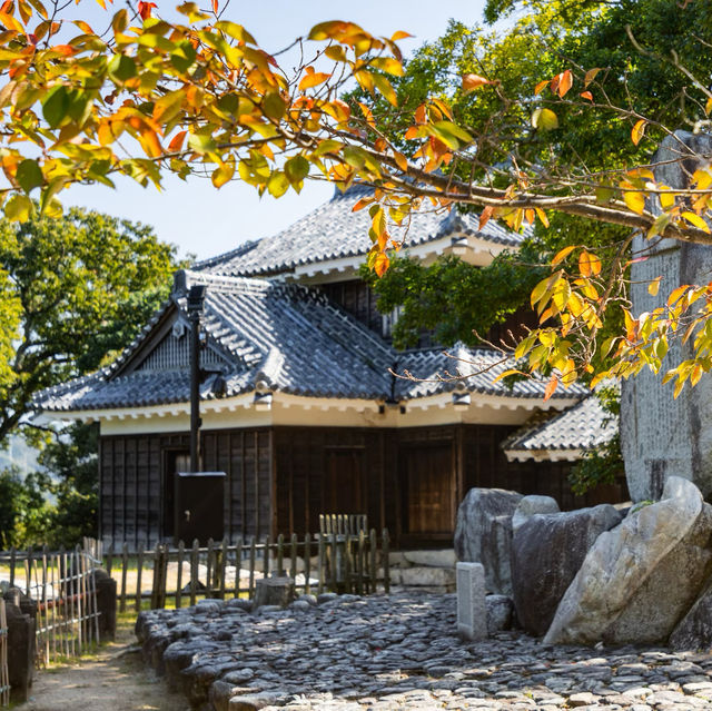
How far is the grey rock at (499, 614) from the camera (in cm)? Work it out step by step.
Opposite edges: (496, 594), (496, 633)
True span ≈ 37.6 cm
Apparent span = 633 - 594 = 39 px
Focal length ≈ 960 px
Depth = focal length * true span / apparent span = 960 * 37.6 / 39 = 925.5 cm
